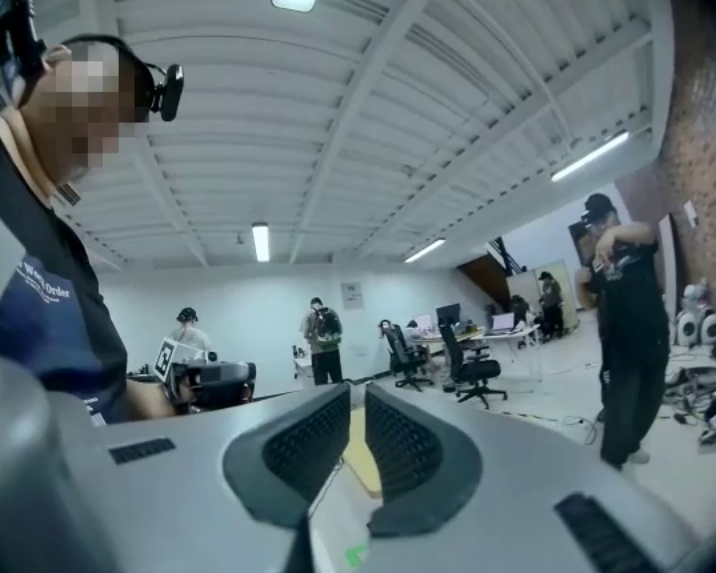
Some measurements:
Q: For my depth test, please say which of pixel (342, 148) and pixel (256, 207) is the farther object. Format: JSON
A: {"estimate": "pixel (256, 207)"}
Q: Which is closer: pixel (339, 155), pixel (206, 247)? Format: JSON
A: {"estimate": "pixel (339, 155)"}
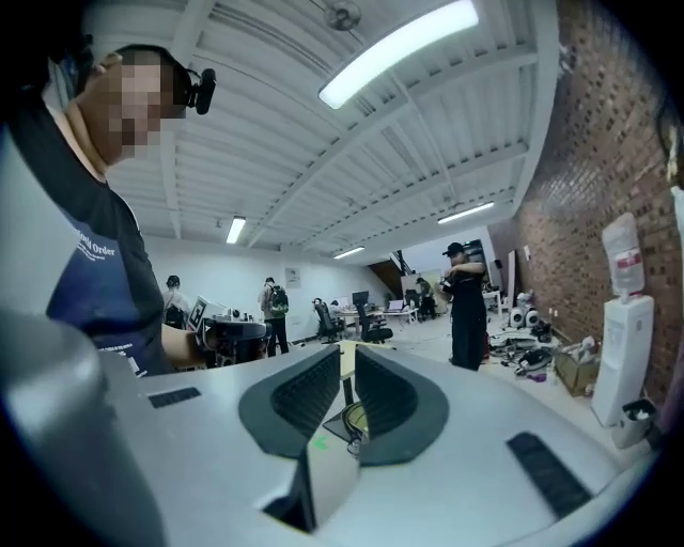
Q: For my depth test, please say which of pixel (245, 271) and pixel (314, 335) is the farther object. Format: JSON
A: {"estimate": "pixel (314, 335)"}
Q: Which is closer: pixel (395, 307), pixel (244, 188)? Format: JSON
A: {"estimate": "pixel (244, 188)"}
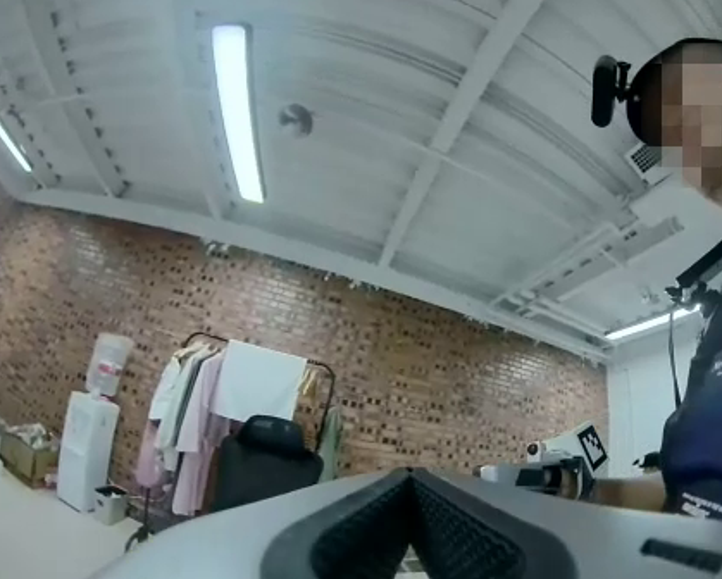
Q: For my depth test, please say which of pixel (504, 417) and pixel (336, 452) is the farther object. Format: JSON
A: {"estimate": "pixel (504, 417)"}
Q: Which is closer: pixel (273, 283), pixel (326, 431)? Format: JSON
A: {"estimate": "pixel (326, 431)"}
